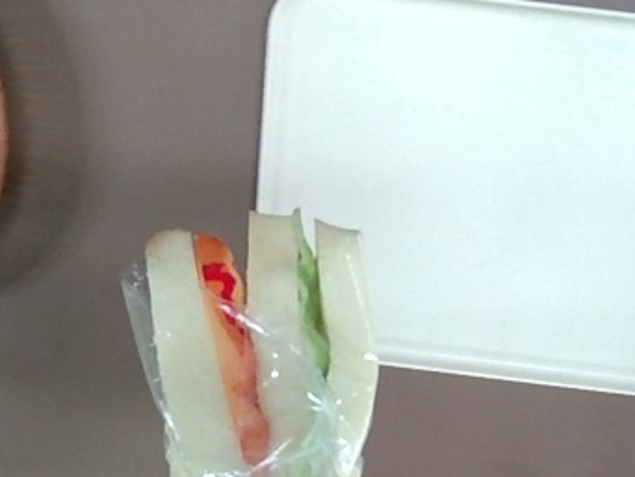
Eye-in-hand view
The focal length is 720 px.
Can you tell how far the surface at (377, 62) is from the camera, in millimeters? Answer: 492
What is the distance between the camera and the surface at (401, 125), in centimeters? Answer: 50.1
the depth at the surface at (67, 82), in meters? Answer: 0.515
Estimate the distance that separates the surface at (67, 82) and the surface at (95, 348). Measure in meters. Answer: 0.201
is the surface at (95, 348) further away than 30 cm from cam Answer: yes
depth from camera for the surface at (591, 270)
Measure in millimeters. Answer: 517
